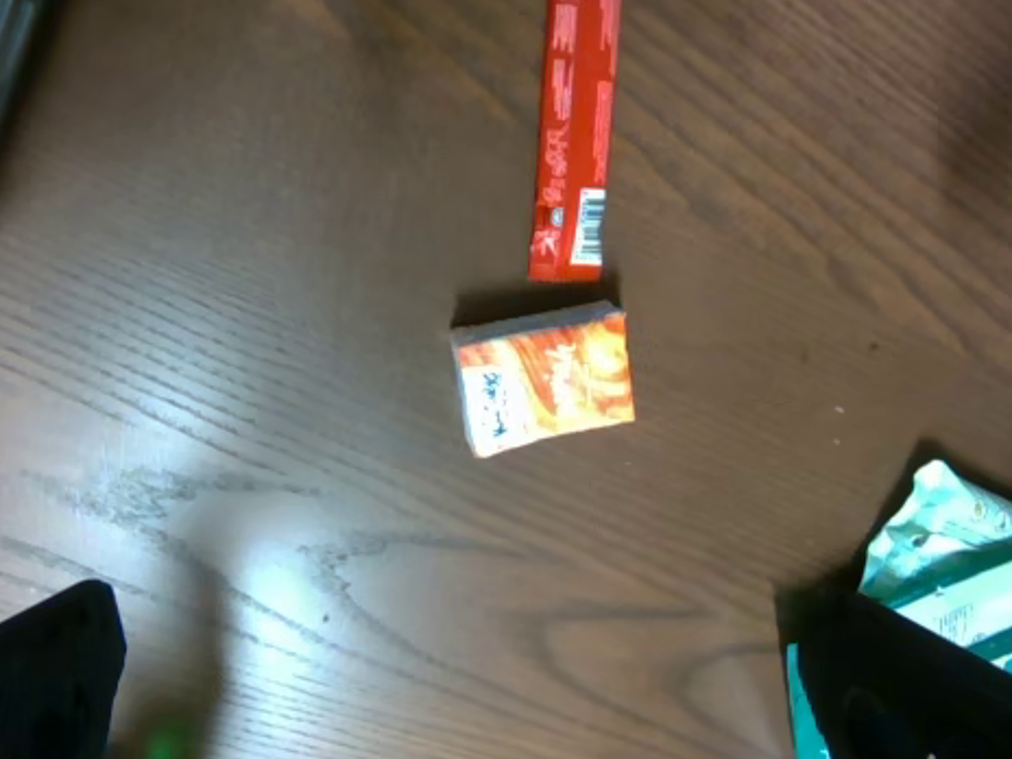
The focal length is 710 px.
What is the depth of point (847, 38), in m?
0.31
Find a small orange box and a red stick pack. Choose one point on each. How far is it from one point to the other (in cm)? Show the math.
Small orange box: pixel (544, 363), depth ≈ 29.4 cm
Red stick pack: pixel (583, 38), depth ≈ 28.2 cm
Offset in the image plane ≈ 13.1 cm
Depth offset = 29.4 - 28.2 = 1.2 cm
Straight-line distance = √(offset in the image plane² + depth offset²) = √(13.1² + 1.2²) = 13.2 cm
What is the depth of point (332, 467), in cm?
32.5
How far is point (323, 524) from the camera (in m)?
0.33
